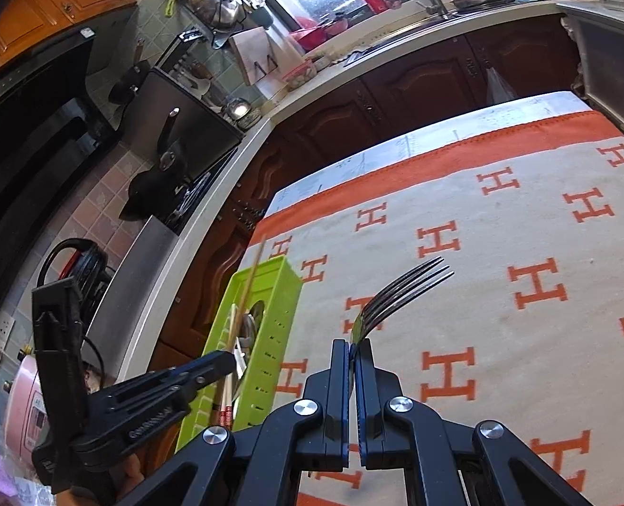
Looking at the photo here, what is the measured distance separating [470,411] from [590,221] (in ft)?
0.70

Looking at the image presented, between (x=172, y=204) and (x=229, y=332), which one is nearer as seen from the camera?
(x=229, y=332)

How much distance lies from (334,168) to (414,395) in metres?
0.48

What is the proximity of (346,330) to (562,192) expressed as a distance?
284 millimetres

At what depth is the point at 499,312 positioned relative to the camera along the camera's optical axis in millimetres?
201

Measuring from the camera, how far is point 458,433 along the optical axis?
0.203 ft

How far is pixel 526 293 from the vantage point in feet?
0.63

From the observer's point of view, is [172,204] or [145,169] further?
[145,169]

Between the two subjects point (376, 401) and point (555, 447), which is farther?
point (555, 447)

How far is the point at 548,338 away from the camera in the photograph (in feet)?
0.52

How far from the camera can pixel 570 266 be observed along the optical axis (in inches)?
6.90

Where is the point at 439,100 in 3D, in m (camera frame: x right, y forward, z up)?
(0.396, 0.791, 0.511)

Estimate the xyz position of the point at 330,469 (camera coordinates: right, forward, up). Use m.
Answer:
(0.003, 0.063, -0.059)

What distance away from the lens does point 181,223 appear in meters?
0.71

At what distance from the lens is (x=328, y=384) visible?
9.2 cm

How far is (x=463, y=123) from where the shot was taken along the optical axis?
411mm

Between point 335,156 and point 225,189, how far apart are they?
49.1 centimetres

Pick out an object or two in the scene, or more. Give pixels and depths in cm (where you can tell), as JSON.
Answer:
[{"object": "tray", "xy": [278, 323], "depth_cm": 33.9}, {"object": "metal fork", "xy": [402, 292]}]
